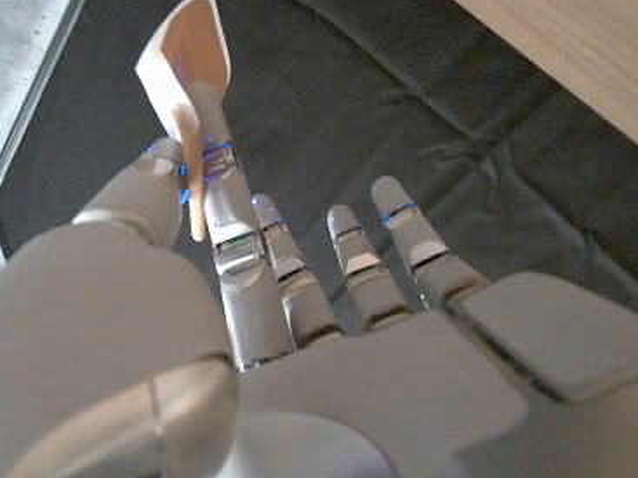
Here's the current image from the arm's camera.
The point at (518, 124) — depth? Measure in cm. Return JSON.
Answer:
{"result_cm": 44.2}
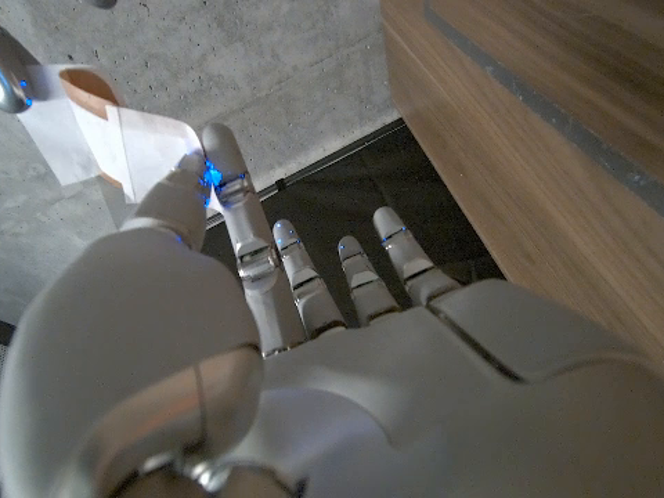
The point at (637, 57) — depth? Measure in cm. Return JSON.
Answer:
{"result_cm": 21.5}
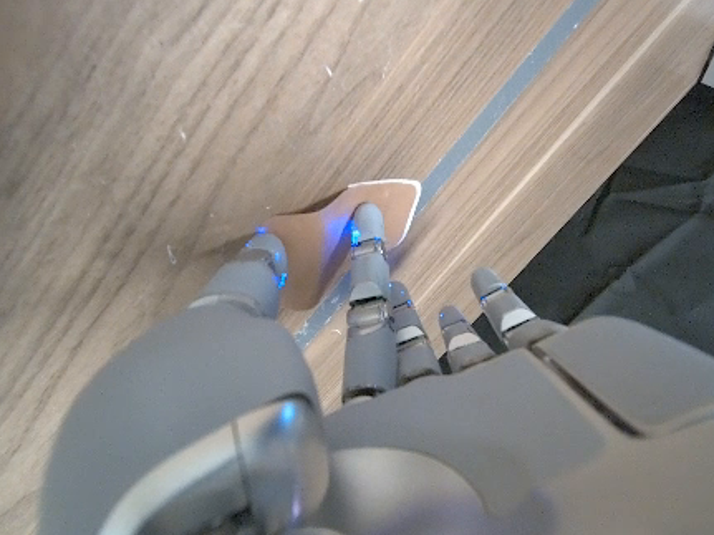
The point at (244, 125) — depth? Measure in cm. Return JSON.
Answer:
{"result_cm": 10.8}
